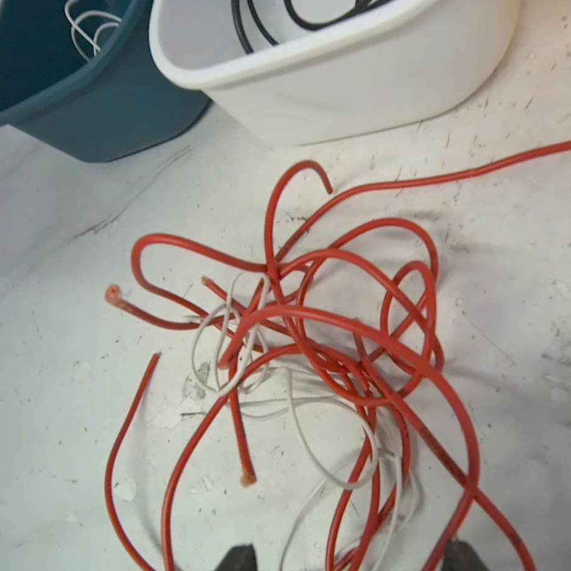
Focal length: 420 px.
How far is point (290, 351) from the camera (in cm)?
17.8
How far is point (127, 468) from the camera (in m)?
0.23
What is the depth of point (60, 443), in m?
0.26
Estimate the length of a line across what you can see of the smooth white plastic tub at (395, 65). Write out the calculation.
Actual span ≈ 14.7 cm
Opposite edges: (153, 56), (501, 56)
Apparent span = 501 - 153 = 348 px
